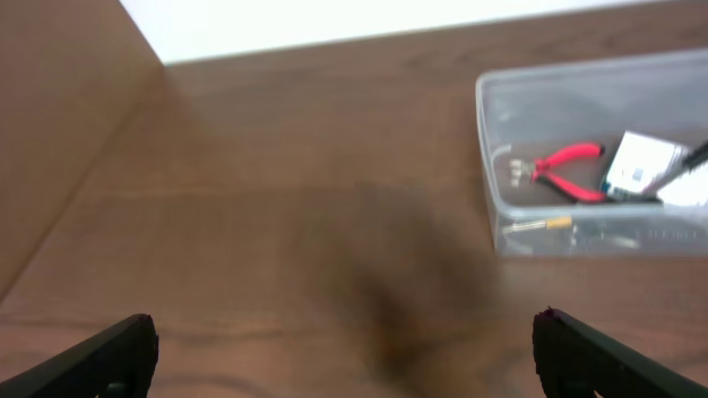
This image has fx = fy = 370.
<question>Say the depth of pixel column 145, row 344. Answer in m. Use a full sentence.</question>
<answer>The range from the camera to pixel column 145, row 344 is 0.09 m.</answer>
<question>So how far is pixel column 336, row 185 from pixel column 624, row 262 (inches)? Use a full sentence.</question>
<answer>The 3D distance between pixel column 336, row 185 and pixel column 624, row 262 comes to 13 in.</answer>
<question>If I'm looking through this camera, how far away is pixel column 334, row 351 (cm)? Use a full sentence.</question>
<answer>Measured from the camera, pixel column 334, row 351 is 35 cm away.</answer>
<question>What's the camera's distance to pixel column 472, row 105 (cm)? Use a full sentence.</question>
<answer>Pixel column 472, row 105 is at a depth of 51 cm.</answer>
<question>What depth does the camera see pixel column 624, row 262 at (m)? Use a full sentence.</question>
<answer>In this image, the depth of pixel column 624, row 262 is roughly 0.35 m.</answer>
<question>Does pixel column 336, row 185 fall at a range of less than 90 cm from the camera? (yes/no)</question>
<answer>Yes.</answer>
